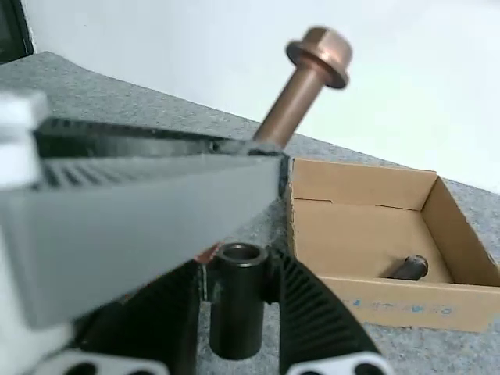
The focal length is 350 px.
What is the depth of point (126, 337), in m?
0.077
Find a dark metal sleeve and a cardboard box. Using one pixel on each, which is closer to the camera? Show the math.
Dark metal sleeve: pixel (240, 263), depth ≈ 10.9 cm
Cardboard box: pixel (360, 218), depth ≈ 37.1 cm
Compare the depths: 10.9 < 37.1
Answer: dark metal sleeve
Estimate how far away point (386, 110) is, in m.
0.444
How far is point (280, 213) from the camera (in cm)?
37.0
